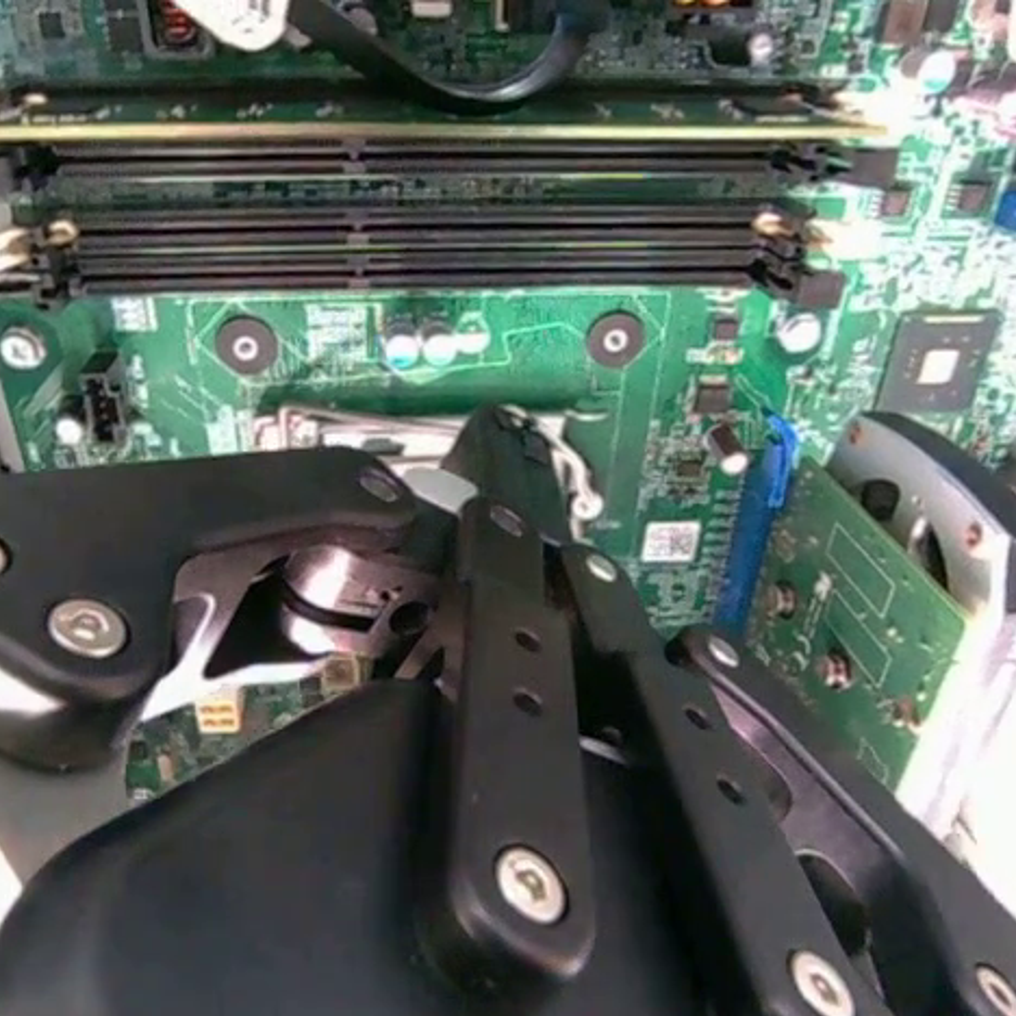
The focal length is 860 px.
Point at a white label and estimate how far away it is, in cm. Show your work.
Position in the image: (671, 541)
Edge pixels: (643, 542), (697, 542)
Size in the image = 697 - 643 = 54 px
Actual size: about 1.3 cm
Distance from the camera = focal length * actual size / size in the image = 860 * 1.3 / 54 = 20.7 cm
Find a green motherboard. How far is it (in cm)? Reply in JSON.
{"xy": [923, 250], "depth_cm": 17.2}
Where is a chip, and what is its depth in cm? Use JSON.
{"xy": [943, 348], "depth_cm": 18.3}
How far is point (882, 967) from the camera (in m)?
0.089
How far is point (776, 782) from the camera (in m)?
0.106
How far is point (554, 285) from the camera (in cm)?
16.5
